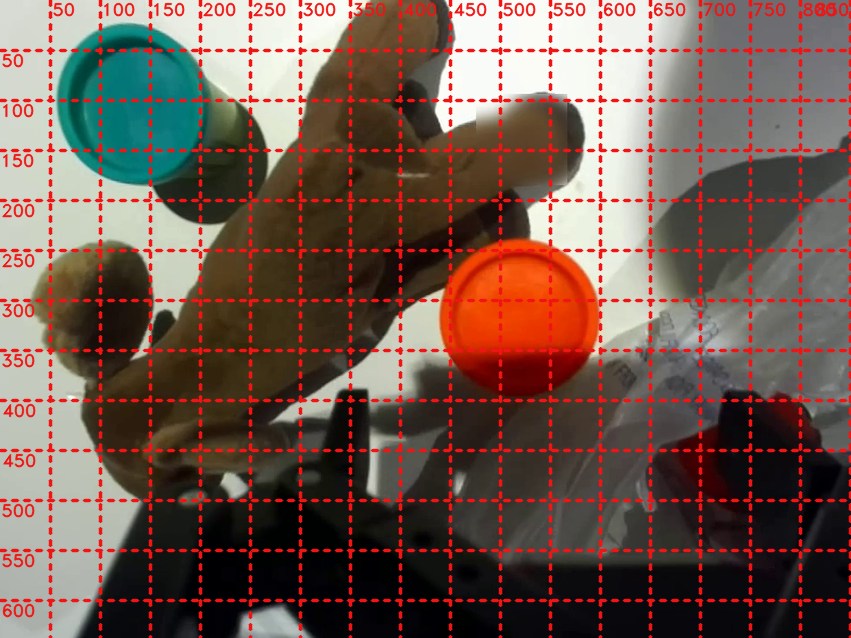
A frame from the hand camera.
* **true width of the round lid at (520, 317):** 0.051 m
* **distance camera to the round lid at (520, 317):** 0.209 m
